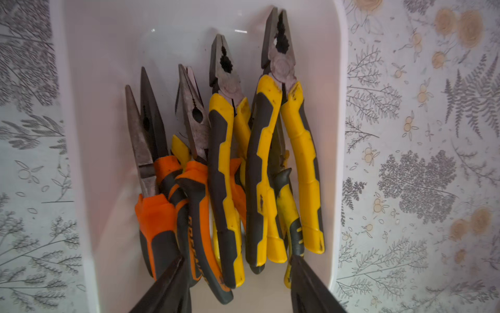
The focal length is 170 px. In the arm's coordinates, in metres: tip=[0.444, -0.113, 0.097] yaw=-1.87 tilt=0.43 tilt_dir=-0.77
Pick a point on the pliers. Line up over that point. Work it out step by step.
Pliers: pixel (193, 178)
Where the gripper would land: (238, 242)
Offset right in the image ≈ -0.027 m
Offset up in the image ≈ 0.038 m
Image right, in the arm's axes = (cos(yaw), sin(yaw)) = (cos(-1.87), sin(-1.87)) = (-0.295, -0.956)
Image up, in the arm's axes = (-sin(yaw), cos(yaw)) = (0.956, -0.295)
Move = offset right × image right + offset up × image up = -0.027 × (-0.295, -0.956) + 0.038 × (0.956, -0.295) = (0.044, 0.015) m
Target = tip + move = (0.444, -0.113) + (0.044, 0.015) = (0.488, -0.098) m
Distance to move = √(0.044² + 0.015²) = 0.046 m
Lined up before the move (within 0.02 m)? 0.046 ≥ 0.02, so no
